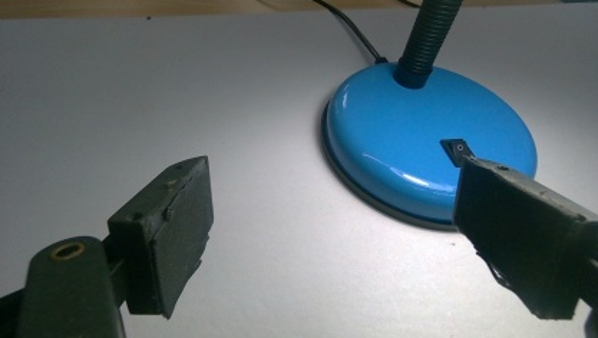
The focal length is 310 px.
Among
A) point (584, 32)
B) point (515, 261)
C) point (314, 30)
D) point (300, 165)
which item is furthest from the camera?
point (584, 32)

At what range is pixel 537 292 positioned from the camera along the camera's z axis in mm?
68

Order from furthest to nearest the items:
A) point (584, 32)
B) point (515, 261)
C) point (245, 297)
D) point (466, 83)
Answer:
point (584, 32)
point (466, 83)
point (245, 297)
point (515, 261)

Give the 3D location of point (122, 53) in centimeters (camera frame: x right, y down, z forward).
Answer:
(-14.9, -9.8, 26.2)

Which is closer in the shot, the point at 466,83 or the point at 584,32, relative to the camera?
the point at 466,83

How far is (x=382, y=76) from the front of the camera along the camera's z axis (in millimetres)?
230

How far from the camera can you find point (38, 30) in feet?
0.898

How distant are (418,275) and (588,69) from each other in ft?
1.062

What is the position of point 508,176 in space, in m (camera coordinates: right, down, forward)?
(0.053, 0.002, 0.078)

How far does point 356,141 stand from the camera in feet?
0.613

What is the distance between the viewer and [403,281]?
6.19 inches

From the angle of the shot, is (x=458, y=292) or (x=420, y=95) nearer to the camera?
(x=458, y=292)

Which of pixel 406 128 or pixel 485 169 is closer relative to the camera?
pixel 485 169

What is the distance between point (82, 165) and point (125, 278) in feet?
0.511

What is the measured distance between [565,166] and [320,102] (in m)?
0.183

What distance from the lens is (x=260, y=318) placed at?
0.462ft

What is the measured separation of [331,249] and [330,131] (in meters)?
0.077

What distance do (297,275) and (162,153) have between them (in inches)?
4.49

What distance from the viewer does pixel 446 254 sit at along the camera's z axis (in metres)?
0.169

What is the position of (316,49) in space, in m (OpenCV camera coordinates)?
(0.016, -0.113, 0.293)

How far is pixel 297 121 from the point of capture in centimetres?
22.7

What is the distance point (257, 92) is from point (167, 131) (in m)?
0.074

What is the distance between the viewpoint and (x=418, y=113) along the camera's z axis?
8.06 inches
